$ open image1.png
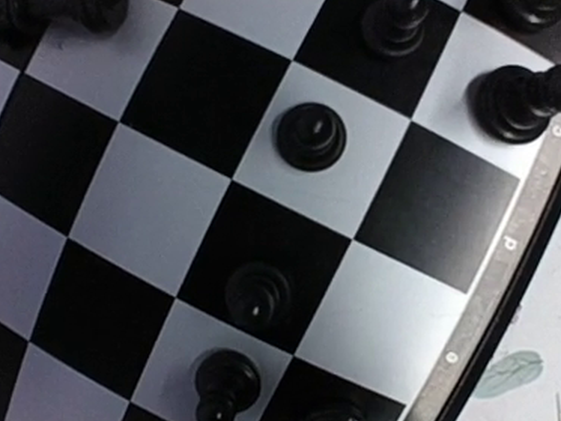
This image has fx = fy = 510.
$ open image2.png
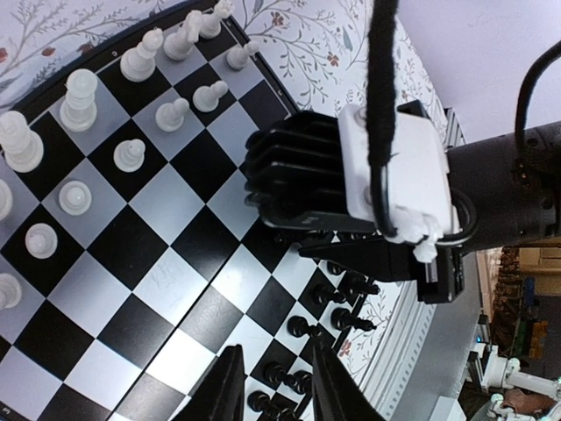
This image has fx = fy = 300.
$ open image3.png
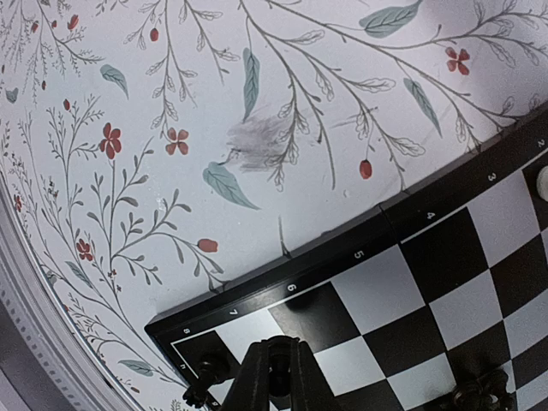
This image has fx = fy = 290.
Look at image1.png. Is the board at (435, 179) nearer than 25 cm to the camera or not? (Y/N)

Y.

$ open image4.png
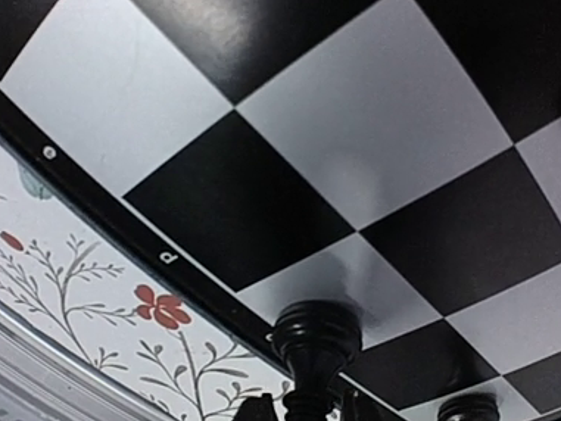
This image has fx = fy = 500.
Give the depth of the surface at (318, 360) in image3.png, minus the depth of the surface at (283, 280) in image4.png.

2.4 cm.

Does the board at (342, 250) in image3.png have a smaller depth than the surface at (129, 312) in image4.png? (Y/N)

Y.

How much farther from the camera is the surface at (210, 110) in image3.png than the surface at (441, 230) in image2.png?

4.3 cm.

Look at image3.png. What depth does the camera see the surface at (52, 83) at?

15.0 cm.

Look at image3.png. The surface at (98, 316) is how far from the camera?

17.5 cm.

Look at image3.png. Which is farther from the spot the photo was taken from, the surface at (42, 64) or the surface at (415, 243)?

The surface at (42, 64).

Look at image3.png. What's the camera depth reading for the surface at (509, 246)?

9.8 cm.

